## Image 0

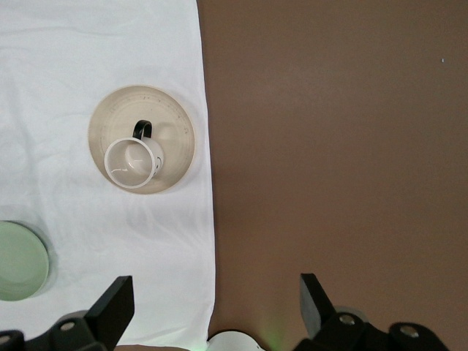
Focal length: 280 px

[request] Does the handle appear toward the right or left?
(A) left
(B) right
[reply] (A) left
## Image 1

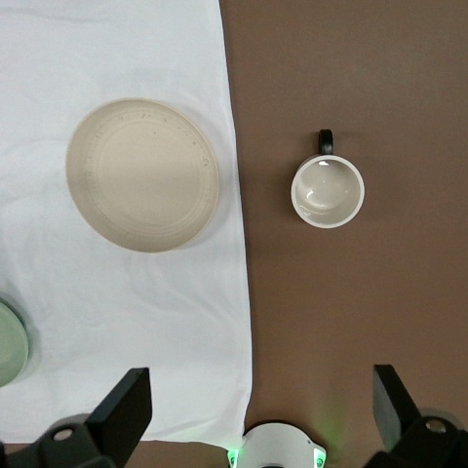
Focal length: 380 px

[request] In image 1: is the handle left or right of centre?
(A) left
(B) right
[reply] (B) right
